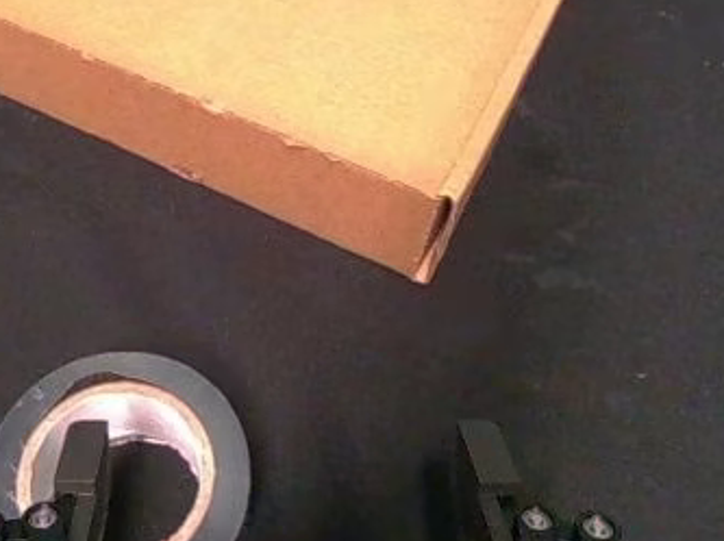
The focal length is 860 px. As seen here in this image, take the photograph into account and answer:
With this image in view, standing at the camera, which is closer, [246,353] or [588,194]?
[246,353]

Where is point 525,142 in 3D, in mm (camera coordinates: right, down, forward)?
(53, -43, 287)

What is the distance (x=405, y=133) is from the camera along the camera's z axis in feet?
0.920

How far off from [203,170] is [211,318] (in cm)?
4.8

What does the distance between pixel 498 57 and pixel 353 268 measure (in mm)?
106

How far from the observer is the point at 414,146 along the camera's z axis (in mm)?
278

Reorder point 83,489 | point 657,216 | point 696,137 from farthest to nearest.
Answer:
point 696,137 → point 657,216 → point 83,489

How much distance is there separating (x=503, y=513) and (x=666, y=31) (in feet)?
0.737

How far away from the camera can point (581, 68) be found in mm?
310

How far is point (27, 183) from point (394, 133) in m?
0.118

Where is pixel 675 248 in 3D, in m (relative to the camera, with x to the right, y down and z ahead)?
(0.092, -0.007, 0.269)

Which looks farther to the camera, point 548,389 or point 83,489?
point 548,389

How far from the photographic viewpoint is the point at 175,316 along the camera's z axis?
23.5 cm

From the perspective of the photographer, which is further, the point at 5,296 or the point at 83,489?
the point at 5,296

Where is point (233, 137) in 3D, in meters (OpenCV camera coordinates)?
(-0.036, -0.037, 0.236)

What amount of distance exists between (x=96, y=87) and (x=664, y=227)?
17.7 centimetres

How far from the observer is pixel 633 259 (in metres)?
0.265

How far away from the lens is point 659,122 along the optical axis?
299 mm

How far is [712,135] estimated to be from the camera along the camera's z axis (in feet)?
0.978

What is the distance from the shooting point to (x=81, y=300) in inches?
9.18

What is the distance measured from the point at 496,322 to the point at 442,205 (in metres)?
0.043

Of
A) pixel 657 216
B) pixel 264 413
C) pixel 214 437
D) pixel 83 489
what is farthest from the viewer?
pixel 657 216

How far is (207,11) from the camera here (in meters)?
0.302
